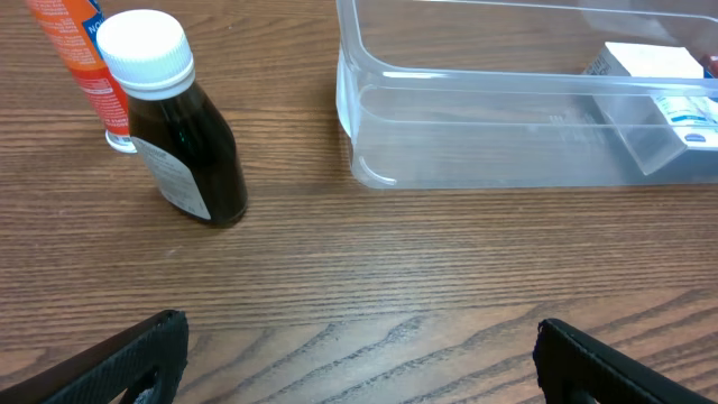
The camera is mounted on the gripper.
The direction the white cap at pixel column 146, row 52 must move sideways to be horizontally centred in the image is right.
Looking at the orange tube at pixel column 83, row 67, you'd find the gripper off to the right in this shot.
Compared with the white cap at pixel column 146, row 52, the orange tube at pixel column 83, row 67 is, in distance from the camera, farther.
